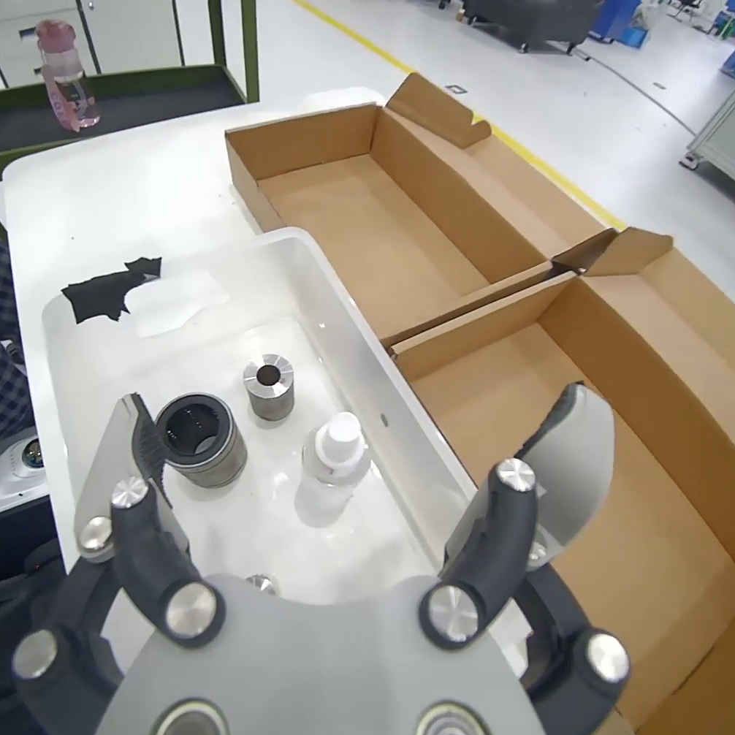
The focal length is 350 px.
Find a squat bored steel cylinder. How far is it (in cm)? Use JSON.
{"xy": [269, 389], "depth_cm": 26.2}
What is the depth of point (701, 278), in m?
0.404
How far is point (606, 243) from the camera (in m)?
0.308
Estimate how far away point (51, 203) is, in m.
0.408
